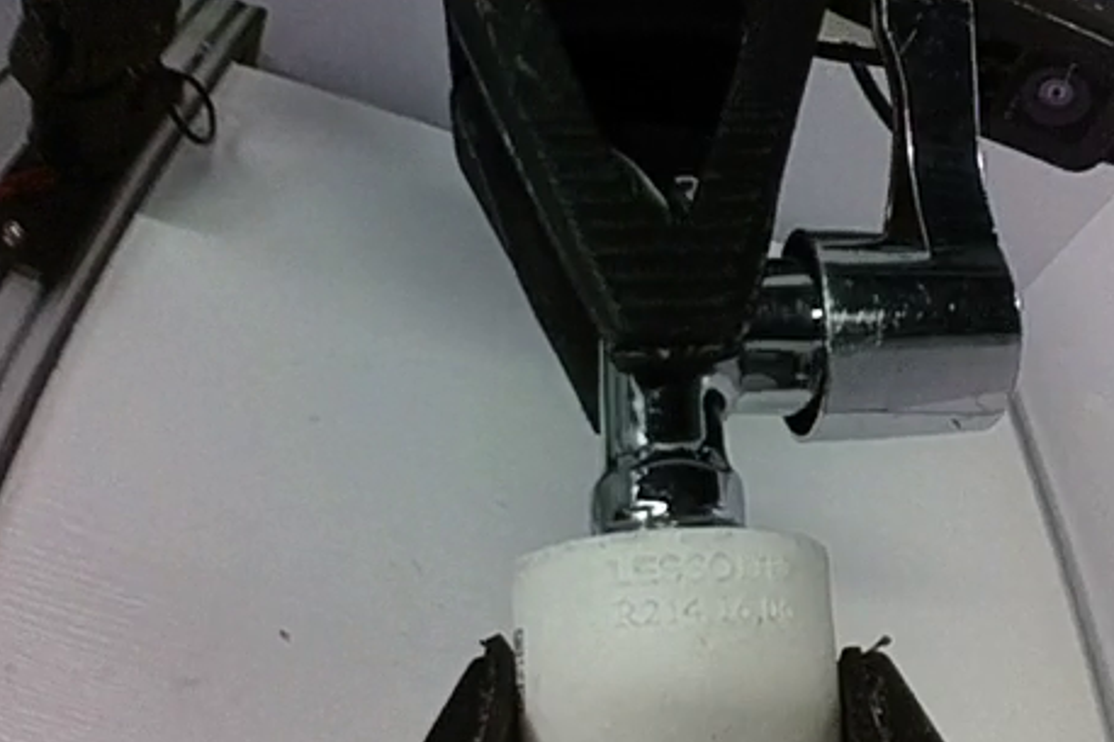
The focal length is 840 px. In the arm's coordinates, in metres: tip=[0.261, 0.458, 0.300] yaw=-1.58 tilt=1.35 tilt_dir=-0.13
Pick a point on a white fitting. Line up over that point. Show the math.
White fitting: pixel (679, 682)
Spot straight below the gripper: (694, 695)
Gap right in the picture ≈ -0.011 m
Gap up in the picture ≈ -0.007 m
Picture right, in the arm's axes = (cos(yaw), sin(yaw)) = (cos(-1.58), sin(-1.58)) = (-0.009, -1.000)
Picture up, in the arm's axes = (-sin(yaw), cos(yaw)) = (1.000, -0.009)
Move = gap right × picture right + gap up × picture up = -0.011 × (-0.009, -1.000) + (-0.007) × (1.000, -0.009) = (-0.007, 0.011) m
Target = tip + move = (0.261, 0.458) + (-0.007, 0.011) = (0.254, 0.469) m
Length of the move = √((-0.007)² + 0.011²) = 0.013 m
Lined up before the move (within 0.02 m)? 0.013 < 0.02, so yes
